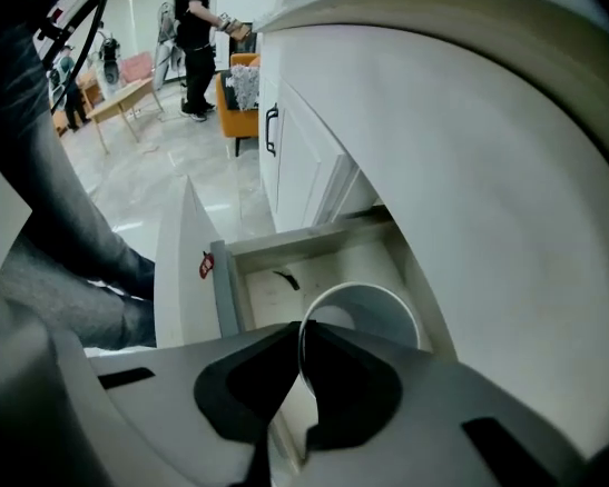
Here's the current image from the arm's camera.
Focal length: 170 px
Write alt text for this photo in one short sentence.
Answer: A dark-tipped gripper holds a pale, round, cup-like object over an open drawer in a white cabinet.
Going by depth from the camera, is pixel <333, 235> the nearer one relative to pixel <402, 216>? (Y/N)
Answer: N
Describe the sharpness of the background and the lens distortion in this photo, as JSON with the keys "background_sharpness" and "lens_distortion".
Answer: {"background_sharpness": "soft", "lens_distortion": "strong wide-angle curvature"}
Tell me if pixel <301, 292> is beyond 32 cm from the camera. (Y/N)
Answer: N
Estimate how far from the lens the open drawer at pixel <305, 240> is. (in centimeters) Number only.
Answer: 16.9
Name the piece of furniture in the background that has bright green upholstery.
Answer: The upholstered chair is orange, not green.
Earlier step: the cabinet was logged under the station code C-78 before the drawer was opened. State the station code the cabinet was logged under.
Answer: The cabinet was logged under station code C-78.
